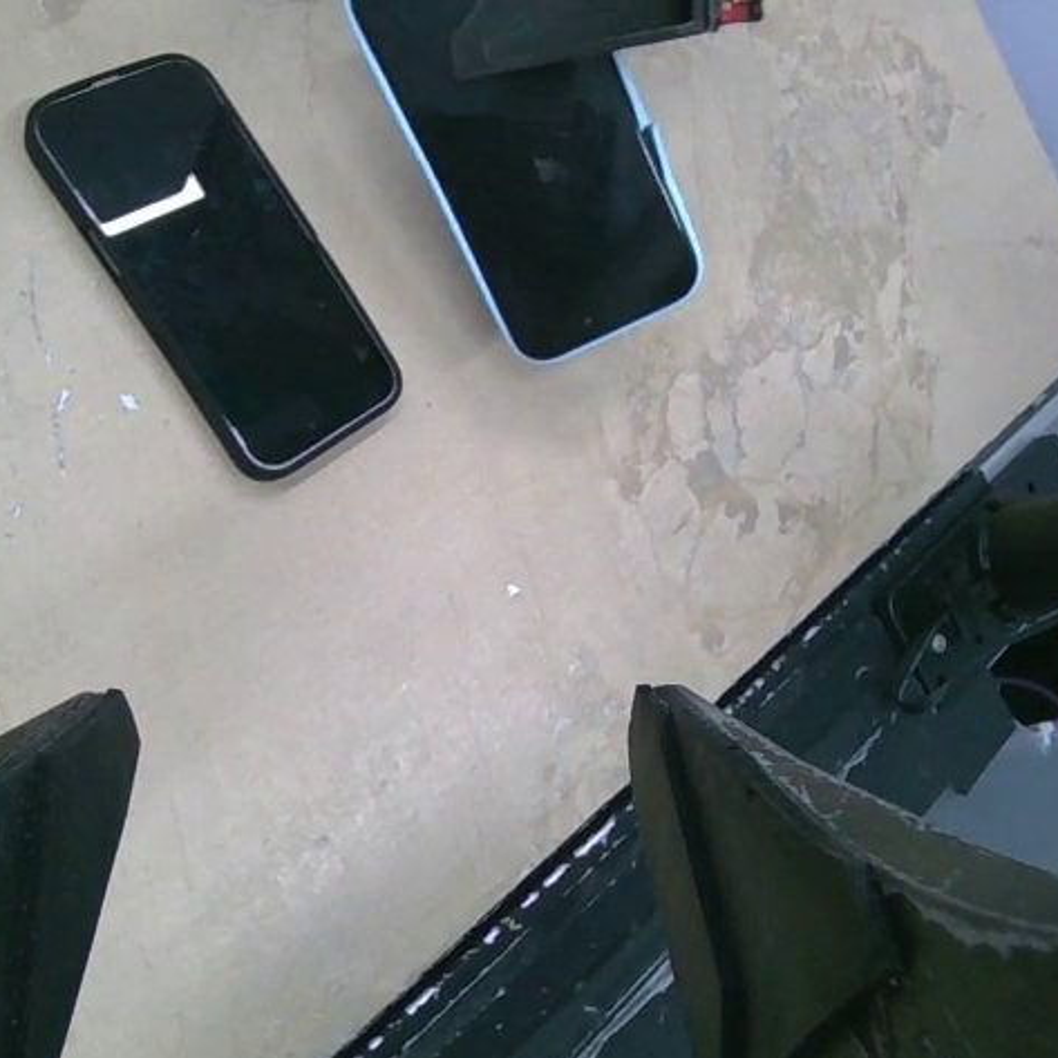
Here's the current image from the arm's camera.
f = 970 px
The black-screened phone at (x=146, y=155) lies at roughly 336 mm from the camera.
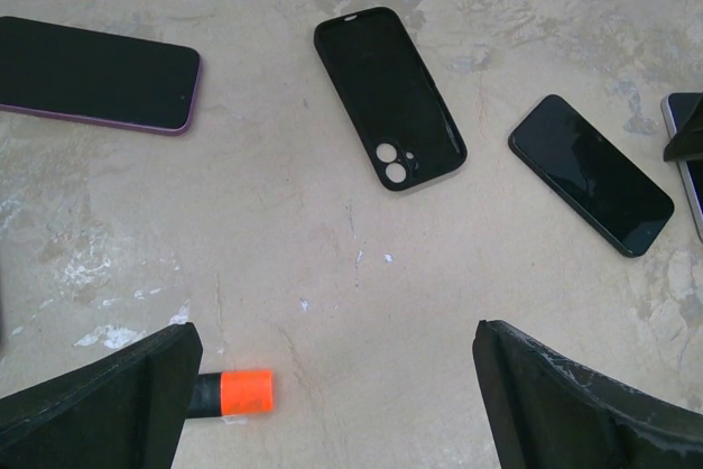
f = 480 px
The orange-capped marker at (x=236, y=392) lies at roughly 303 mm from the camera.
